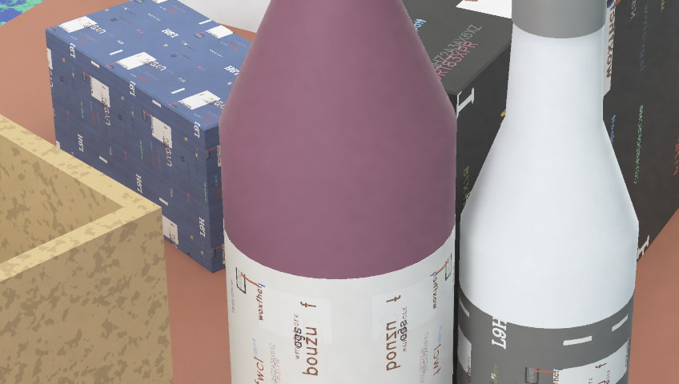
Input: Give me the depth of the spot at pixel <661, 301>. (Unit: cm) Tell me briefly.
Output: Depth: 88.1 centimetres.
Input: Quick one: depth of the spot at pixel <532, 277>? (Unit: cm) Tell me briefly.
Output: About 65.1 centimetres from the camera.
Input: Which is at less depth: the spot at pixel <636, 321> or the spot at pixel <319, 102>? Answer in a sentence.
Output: The spot at pixel <319, 102> is closer to the camera.
